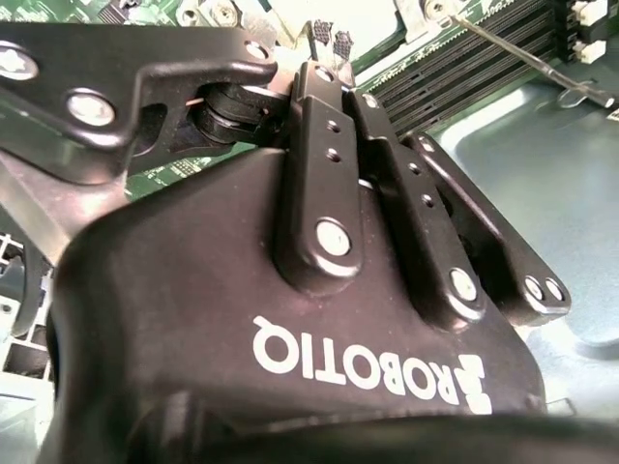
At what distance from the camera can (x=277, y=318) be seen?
6.6 cm

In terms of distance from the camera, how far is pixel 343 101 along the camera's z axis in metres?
0.138

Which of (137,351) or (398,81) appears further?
(398,81)

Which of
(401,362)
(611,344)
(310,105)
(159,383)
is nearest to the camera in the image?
(159,383)

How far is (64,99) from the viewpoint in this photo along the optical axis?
70mm

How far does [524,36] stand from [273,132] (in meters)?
0.134

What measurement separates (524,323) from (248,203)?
78 millimetres

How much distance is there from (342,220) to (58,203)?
0.177 ft

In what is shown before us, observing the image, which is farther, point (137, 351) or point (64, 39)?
point (64, 39)

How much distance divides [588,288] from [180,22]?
0.189m

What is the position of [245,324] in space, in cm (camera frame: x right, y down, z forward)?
(-1.0, 1.5, 6.2)

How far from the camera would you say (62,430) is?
0.055 meters

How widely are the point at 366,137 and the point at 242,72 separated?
4.1 centimetres

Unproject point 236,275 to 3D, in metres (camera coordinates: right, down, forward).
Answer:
(-0.012, 0.008, 0.067)

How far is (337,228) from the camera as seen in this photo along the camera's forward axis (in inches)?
2.94

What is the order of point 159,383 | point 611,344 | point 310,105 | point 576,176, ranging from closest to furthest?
point 159,383, point 310,105, point 611,344, point 576,176

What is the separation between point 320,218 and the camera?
2.91 inches

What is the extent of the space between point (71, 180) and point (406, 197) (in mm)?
74

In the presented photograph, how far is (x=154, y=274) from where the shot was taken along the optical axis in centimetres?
6.0

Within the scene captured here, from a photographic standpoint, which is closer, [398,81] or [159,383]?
[159,383]

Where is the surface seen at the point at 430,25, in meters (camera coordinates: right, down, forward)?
(0.052, -0.087, 0.161)

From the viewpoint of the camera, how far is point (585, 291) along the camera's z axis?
5.71 inches

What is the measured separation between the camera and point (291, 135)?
0.098m
